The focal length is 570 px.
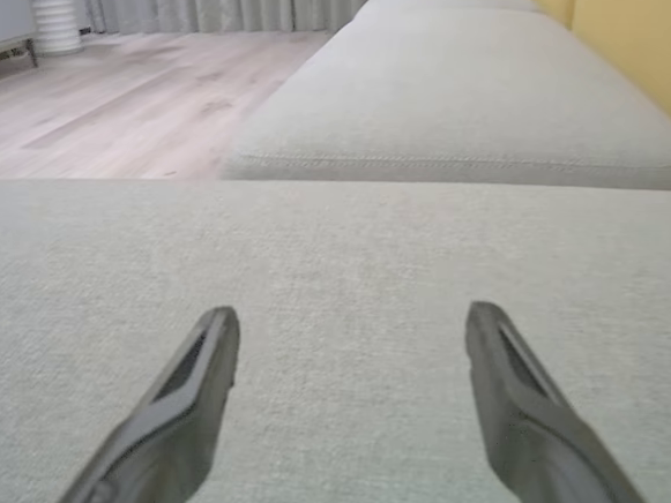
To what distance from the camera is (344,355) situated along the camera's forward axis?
0.816 ft

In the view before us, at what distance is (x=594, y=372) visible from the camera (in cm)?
23.6

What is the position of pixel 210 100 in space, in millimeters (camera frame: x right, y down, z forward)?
(-477, -575, 2208)

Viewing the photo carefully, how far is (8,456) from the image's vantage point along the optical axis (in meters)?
0.212

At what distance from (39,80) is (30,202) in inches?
102.41

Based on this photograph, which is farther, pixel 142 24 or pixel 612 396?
pixel 142 24

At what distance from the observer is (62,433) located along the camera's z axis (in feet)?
0.721

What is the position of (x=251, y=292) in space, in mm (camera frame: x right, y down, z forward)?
(-44, 21, 294)

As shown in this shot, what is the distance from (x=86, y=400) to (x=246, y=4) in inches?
150.11

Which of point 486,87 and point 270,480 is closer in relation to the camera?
point 270,480

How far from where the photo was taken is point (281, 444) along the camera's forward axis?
0.687 feet

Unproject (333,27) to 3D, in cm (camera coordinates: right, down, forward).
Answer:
(-1.4, -140.7, 362.7)

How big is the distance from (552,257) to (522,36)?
2.937 ft

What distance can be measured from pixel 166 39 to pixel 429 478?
3807 millimetres

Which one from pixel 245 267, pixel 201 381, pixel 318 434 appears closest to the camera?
pixel 201 381

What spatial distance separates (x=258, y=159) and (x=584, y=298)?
1.454ft

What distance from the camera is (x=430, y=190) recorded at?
433 millimetres

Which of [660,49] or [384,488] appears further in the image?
[660,49]

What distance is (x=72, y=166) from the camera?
164.3 centimetres

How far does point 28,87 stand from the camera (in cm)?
253.3

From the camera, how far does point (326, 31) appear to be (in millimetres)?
3622

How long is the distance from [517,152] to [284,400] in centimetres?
46.3

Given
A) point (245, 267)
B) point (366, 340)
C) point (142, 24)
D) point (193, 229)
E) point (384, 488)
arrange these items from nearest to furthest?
point (384, 488) < point (366, 340) < point (245, 267) < point (193, 229) < point (142, 24)
